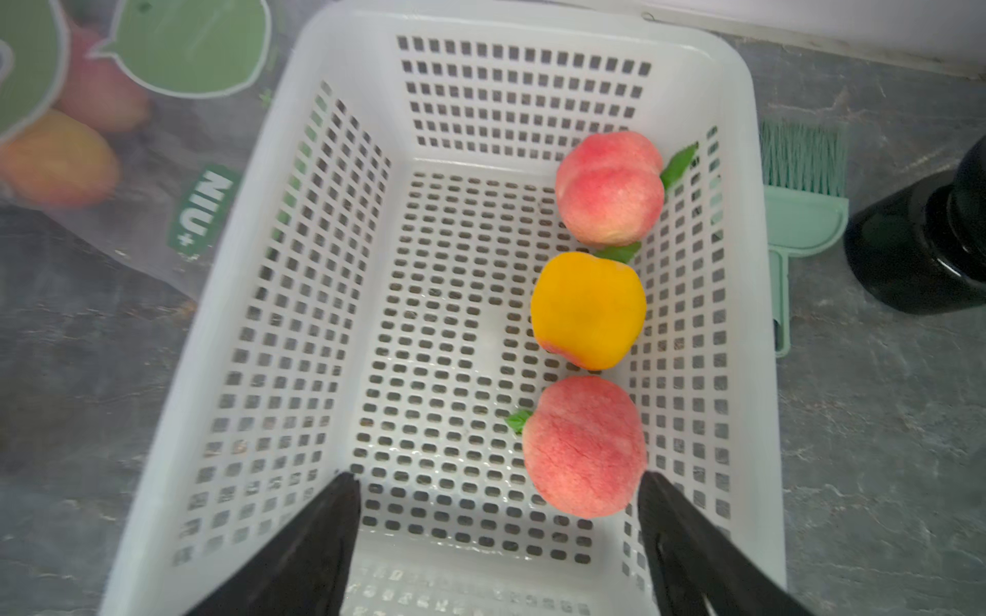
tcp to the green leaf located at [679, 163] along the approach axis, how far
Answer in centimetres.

17.5 centimetres.

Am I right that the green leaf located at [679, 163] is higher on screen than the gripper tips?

Yes.

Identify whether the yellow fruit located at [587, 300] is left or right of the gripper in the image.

Right.

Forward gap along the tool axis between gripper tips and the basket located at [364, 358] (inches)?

6.0 inches.

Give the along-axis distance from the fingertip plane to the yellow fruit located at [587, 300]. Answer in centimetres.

11.9 centimetres.

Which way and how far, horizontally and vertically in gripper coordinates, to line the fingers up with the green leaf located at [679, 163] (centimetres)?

Right by 11.7 centimetres, up by 6.2 centimetres.

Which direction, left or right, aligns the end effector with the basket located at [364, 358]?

Left.

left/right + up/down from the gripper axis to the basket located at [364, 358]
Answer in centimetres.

Left by 10.1 centimetres, down by 6.6 centimetres.

